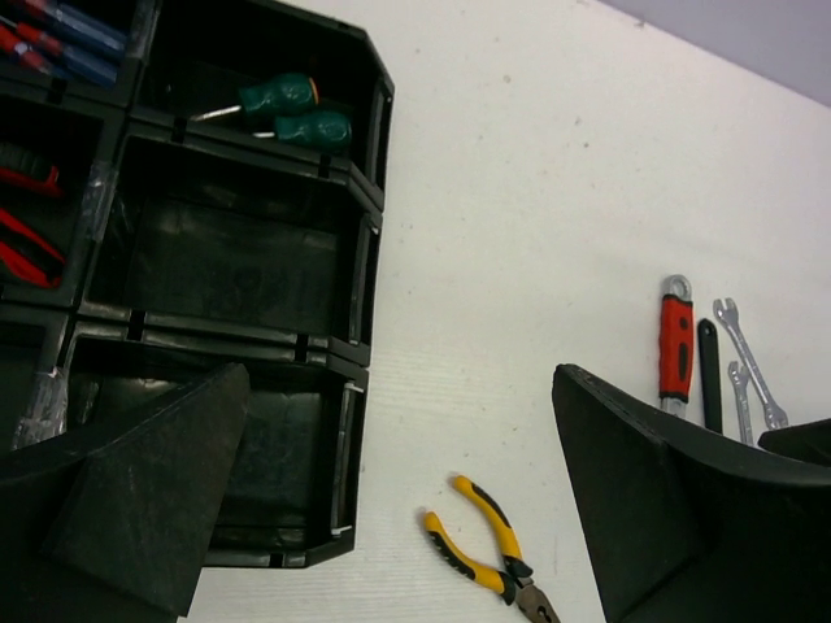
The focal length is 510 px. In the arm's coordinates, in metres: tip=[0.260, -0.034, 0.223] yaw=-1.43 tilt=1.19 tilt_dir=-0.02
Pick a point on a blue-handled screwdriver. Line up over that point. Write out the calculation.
Blue-handled screwdriver: at (75, 59)
Going straight down, the gripper lands at: (290, 424)
Error right in the picture ≈ -0.162 m
Error up in the picture ≈ 0.239 m
Picture right, in the arm's axes = (cos(yaw), sin(yaw)) = (cos(-1.43), sin(-1.43)) = (0.140, -0.990)
Picture up, in the arm's axes = (-sin(yaw), cos(yaw)) = (0.990, 0.140)
Move = error right * picture right + error up * picture up = -0.162 * (0.140, -0.990) + 0.239 * (0.990, 0.140) = (0.214, 0.194) m
Target = tip + move = (0.260, -0.034) + (0.214, 0.194) = (0.474, 0.160) m
Distance to move = sqrt(0.214^2 + 0.194^2) = 0.289 m
Lined up already (within 0.02 m)? 0.289 >= 0.02, so no
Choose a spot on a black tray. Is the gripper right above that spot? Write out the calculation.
Black tray: at (287, 515)
Going straight down, the gripper lands at: (290, 424)
Error right in the picture ≈ 0.001 m
Error up in the picture ≈ -0.061 m
Picture right, in the arm's axes = (cos(yaw), sin(yaw)) = (cos(-1.43), sin(-1.43)) = (0.140, -0.990)
Picture up, in the arm's axes = (-sin(yaw), cos(yaw)) = (0.990, 0.140)
Move = error right * picture right + error up * picture up = 0.001 * (0.140, -0.990) + (-0.061) * (0.990, 0.140) = (-0.060, -0.010) m
Target = tip + move = (0.260, -0.034) + (-0.060, -0.010) = (0.200, -0.044) m
Distance to move = sqrt((-0.060)^2 + (-0.010)^2) = 0.061 m
Lined up (within 0.02 m)? 0.061 >= 0.02, so no
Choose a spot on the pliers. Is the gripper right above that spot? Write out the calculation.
Pliers: at (512, 583)
Going straight down, the gripper lands at: (290, 424)
Error right in the picture ≈ 0.169 m
Error up in the picture ≈ -0.116 m
Picture right, in the arm's axes = (cos(yaw), sin(yaw)) = (cos(-1.43), sin(-1.43)) = (0.140, -0.990)
Picture up, in the arm's axes = (-sin(yaw), cos(yaw)) = (0.990, 0.140)
Move = error right * picture right + error up * picture up = 0.169 * (0.140, -0.990) + (-0.116) * (0.990, 0.140) = (-0.091, -0.184) m
Target = tip + move = (0.260, -0.034) + (-0.091, -0.184) = (0.169, -0.218) m
Distance to move = sqrt((-0.091)^2 + (-0.184)^2) = 0.205 m
Lined up (within 0.02 m)? 0.205 >= 0.02, so no
